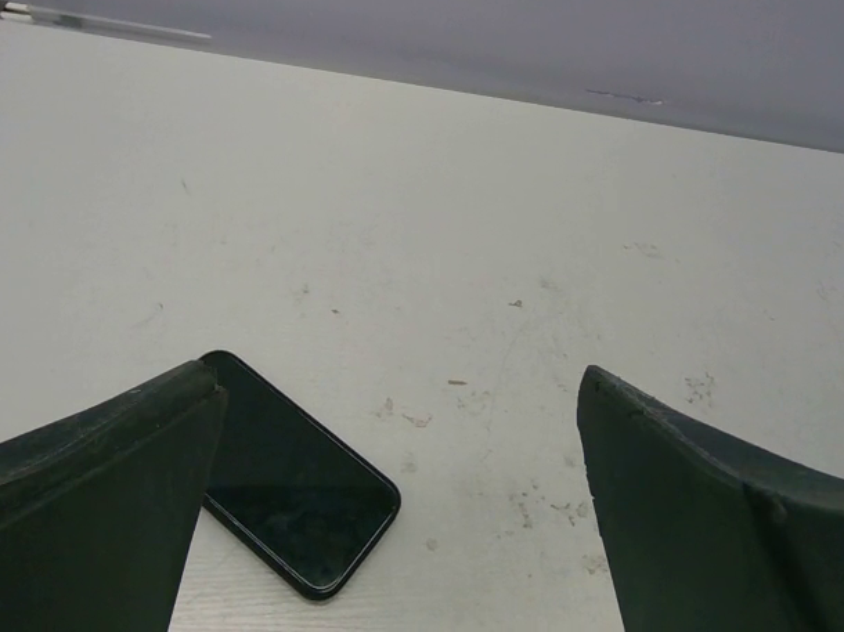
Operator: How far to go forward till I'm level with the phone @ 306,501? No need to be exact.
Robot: 4 centimetres.
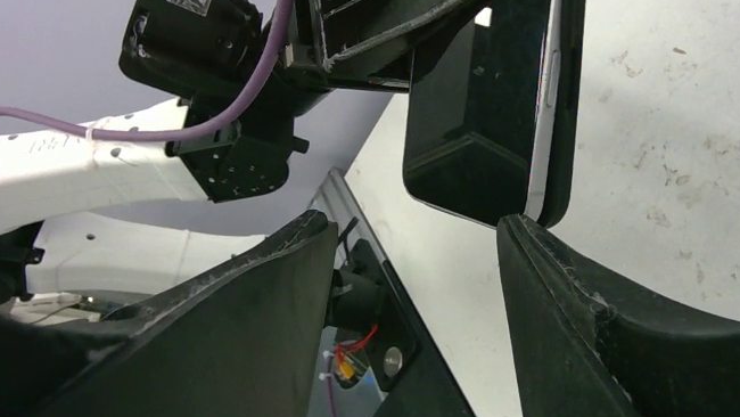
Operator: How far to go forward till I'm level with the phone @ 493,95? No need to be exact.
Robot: 4 centimetres.
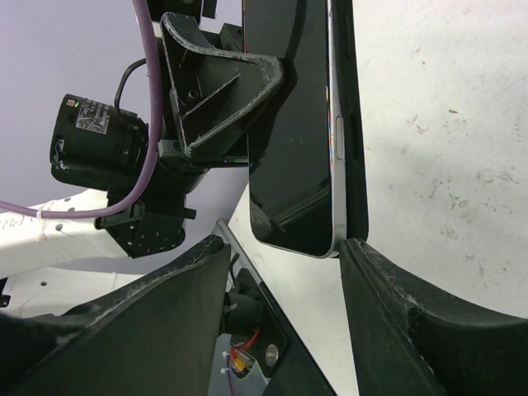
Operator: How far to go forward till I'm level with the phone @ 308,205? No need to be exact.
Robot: 2 centimetres.
